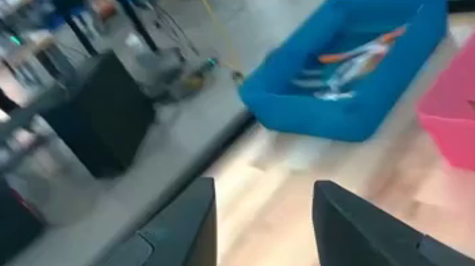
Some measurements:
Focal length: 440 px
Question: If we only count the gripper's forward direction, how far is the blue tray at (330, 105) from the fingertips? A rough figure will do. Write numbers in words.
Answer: Three hundred forty-six millimetres.

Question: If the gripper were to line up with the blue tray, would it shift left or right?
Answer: Right.

